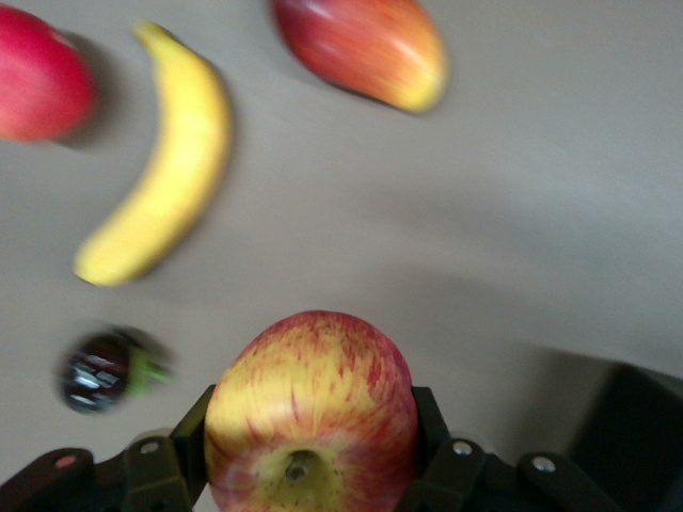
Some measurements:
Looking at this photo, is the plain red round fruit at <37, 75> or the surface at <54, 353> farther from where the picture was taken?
surface at <54, 353>
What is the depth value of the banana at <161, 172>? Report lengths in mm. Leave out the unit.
275
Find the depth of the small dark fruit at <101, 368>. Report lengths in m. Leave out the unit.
0.304
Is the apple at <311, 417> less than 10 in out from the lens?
yes
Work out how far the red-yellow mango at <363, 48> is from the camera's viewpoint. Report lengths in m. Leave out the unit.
0.239
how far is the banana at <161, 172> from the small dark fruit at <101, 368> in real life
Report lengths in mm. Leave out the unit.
153
